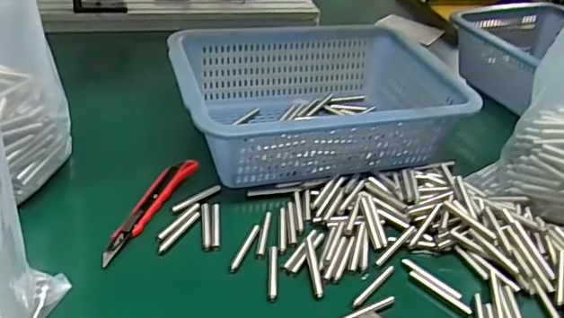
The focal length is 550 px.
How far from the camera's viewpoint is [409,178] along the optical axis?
579mm

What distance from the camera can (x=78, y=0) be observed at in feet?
2.806

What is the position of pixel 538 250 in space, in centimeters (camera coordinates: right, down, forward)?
(23.6, 8.4, 50.5)

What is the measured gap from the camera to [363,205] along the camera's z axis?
1.779 feet

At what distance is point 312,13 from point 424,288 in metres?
0.651

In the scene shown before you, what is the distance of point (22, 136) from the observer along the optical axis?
0.475 m

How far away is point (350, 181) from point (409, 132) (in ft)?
0.297

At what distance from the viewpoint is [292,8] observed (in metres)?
1.011

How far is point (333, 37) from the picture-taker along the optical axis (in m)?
0.721

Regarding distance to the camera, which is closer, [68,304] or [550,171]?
[68,304]

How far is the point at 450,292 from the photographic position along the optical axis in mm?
466

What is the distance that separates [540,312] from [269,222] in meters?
0.248

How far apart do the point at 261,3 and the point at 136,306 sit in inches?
27.56

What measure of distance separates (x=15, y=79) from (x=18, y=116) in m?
0.065

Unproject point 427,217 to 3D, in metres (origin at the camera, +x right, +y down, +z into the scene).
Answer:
(0.140, 0.057, 0.529)

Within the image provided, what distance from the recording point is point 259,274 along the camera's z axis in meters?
0.469

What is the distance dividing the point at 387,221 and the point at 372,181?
0.055 meters

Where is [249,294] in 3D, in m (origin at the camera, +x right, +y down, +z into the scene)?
(-0.027, 0.112, 0.453)

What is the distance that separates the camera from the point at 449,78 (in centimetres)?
61.5

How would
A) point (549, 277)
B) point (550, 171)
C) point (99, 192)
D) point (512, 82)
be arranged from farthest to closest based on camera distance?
point (512, 82)
point (99, 192)
point (550, 171)
point (549, 277)

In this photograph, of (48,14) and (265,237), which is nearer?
(265,237)

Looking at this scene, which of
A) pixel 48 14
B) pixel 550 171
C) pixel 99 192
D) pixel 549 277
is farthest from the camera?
pixel 48 14

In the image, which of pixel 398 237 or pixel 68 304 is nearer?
pixel 68 304
